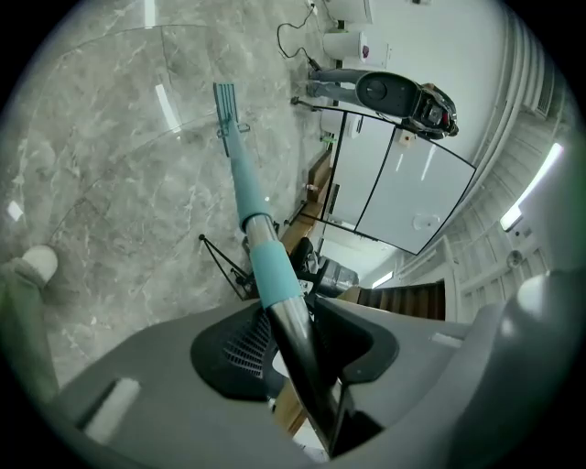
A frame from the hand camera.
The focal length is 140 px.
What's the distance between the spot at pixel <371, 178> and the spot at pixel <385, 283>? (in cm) 302.1 cm or so.
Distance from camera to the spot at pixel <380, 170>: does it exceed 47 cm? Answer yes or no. yes
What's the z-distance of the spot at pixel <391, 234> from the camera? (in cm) 139.6 cm.
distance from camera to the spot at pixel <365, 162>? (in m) Roughly 2.010 m.
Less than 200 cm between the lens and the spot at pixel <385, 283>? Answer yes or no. no
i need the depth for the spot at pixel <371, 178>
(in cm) Close to 214.3 cm.
